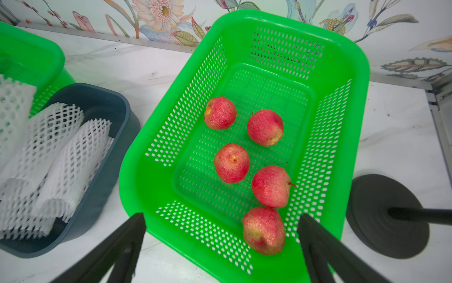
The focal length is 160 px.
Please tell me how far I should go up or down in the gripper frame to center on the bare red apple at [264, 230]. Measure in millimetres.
108 down

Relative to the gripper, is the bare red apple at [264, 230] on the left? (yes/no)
no

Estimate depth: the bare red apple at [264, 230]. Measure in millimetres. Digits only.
208

